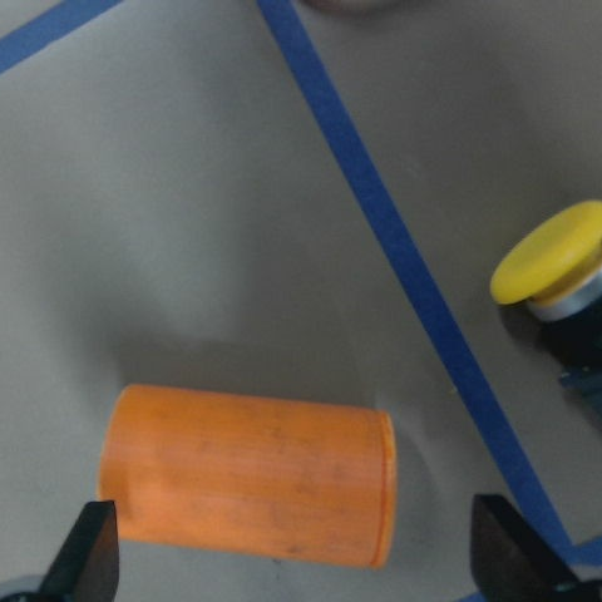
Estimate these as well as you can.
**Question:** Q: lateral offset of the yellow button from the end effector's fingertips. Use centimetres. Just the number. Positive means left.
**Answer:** -7.1

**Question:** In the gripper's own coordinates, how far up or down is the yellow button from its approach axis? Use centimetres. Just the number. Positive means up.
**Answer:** +7.1

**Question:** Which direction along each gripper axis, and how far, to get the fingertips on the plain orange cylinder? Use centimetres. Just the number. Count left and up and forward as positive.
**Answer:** [+0.1, +1.0, -0.2]

